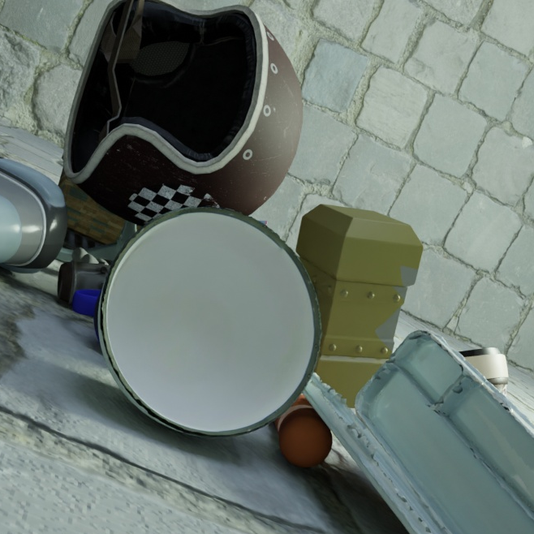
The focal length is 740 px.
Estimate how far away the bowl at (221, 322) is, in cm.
51.3
